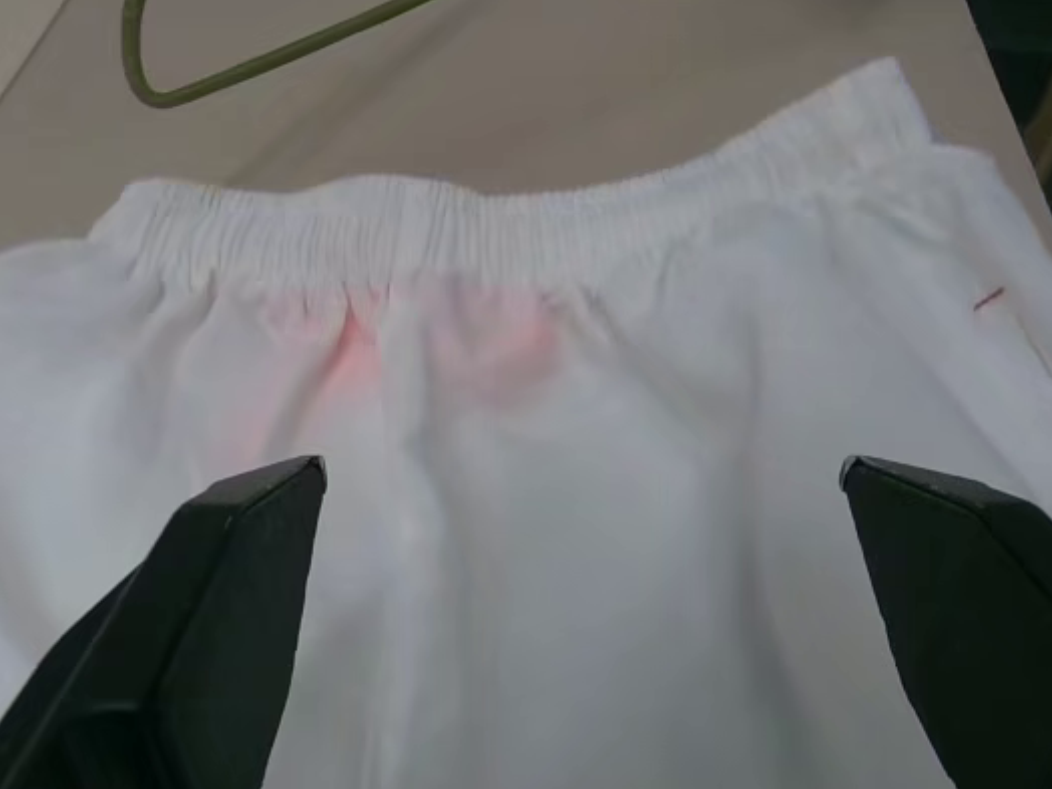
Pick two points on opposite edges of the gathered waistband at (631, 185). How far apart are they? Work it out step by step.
Actual size ≈ 22.1 cm
Edge pixels: (135, 267), (929, 136)
Size in pixels = √((929 - 135)² + (267 - 136)²) = 805 px
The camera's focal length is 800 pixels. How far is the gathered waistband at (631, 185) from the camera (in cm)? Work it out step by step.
Distance from the camera = focal length × actual size / size in pixels = 800 × 22.1 / 805 = 22.0 cm
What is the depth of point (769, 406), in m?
0.171
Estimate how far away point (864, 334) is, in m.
0.177
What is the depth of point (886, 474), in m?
0.095
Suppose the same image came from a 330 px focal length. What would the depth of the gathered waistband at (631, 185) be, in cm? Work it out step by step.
Distance from the camera = focal length × actual size / size in pixels = 330 × 22.1 / 805 = 9.1 cm
